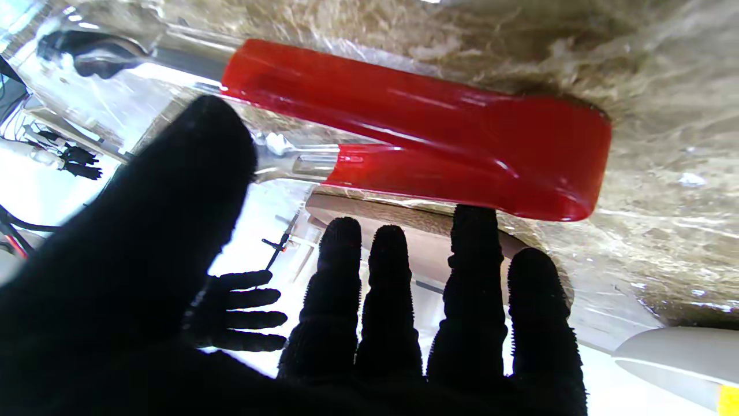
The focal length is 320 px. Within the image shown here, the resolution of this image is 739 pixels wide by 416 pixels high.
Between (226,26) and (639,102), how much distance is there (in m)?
0.139

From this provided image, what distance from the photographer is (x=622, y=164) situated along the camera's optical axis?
9.9 centimetres

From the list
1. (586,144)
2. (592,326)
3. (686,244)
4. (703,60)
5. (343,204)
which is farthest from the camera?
(592,326)

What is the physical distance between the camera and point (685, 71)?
66mm

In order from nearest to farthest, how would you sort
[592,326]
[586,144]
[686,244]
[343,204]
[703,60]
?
[703,60], [586,144], [686,244], [343,204], [592,326]

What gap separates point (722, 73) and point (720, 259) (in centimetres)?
9.8

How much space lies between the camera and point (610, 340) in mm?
359

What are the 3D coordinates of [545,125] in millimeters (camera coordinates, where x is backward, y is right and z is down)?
(-87, 47, -24)

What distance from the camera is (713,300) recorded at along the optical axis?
0.153 metres

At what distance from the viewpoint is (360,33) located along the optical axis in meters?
0.096

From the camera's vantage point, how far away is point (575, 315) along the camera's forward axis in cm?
32.3

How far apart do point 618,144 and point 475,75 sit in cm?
4.7

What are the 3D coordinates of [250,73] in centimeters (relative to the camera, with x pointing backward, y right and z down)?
(-11.2, -4.4, -5.0)

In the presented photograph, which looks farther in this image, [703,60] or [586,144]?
[586,144]

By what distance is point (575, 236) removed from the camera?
15.6 cm

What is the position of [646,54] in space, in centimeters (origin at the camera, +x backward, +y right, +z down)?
(-6.6, 5.8, -3.4)

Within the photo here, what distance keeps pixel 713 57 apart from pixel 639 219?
3.02 inches

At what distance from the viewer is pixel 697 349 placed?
15.4 cm

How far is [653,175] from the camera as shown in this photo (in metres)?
0.097

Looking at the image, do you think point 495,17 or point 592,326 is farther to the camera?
point 592,326

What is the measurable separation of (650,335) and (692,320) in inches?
1.18

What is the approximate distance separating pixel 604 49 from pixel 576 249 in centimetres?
12.9
